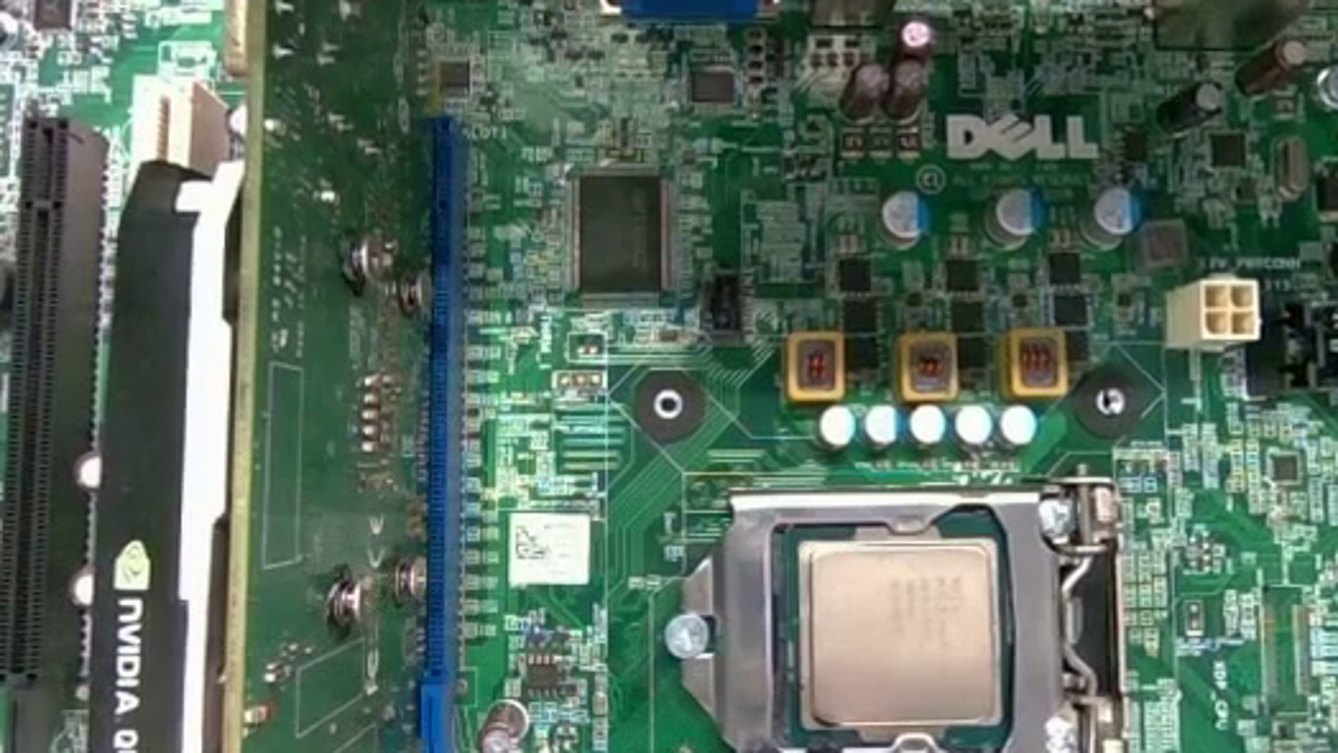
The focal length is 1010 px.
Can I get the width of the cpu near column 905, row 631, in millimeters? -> approximately 31 millimeters
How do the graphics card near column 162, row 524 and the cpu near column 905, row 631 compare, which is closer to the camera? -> the graphics card
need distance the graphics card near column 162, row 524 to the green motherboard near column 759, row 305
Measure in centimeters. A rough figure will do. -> approximately 10 centimeters
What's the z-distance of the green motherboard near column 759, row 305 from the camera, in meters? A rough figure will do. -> approximately 0.17 meters
